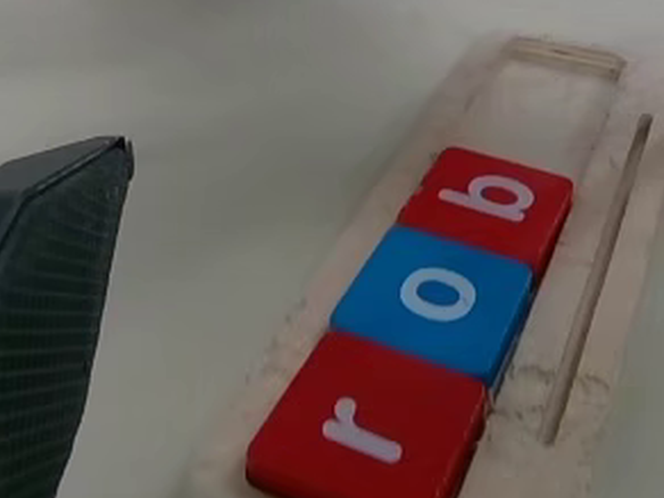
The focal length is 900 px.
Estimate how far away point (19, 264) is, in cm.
7.2
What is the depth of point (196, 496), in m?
0.153
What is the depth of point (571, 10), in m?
0.311
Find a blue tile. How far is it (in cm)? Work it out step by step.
Position in the image: (430, 296)
Opposite edges: (361, 270), (519, 330)
Size in pixels = √((519 - 361)² + (330 - 270)²) = 169 px
Actual size ≈ 3.4 cm
Distance from the camera = focal length × actual size / size in pixels = 900 × 3.4 / 169 = 18.1 cm
